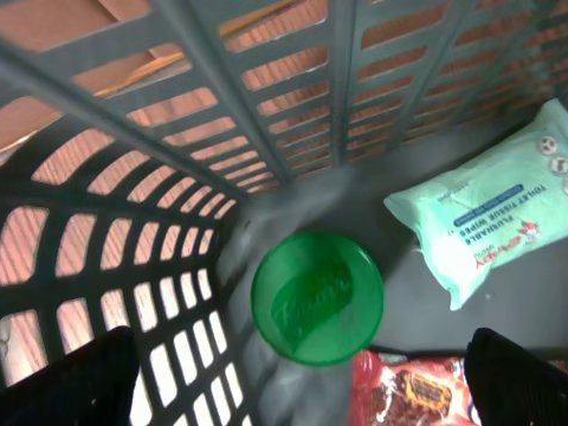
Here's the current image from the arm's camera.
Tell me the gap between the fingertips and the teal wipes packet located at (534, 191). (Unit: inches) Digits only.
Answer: 8
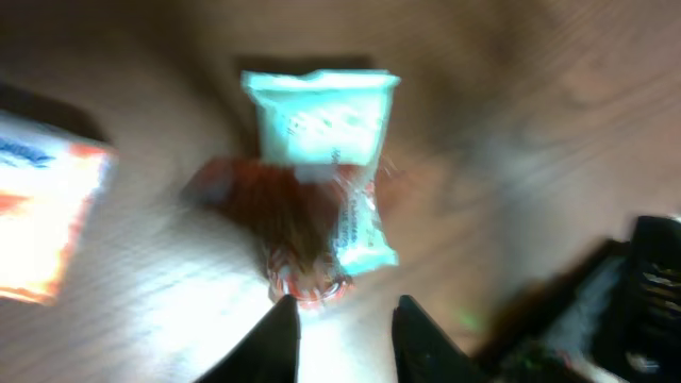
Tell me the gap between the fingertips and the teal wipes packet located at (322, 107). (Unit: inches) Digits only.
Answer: 5
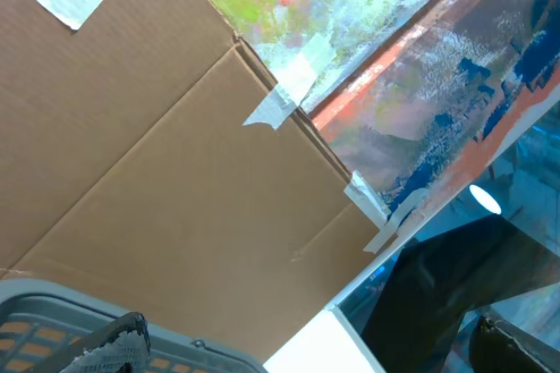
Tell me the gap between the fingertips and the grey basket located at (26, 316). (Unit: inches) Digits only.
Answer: 15
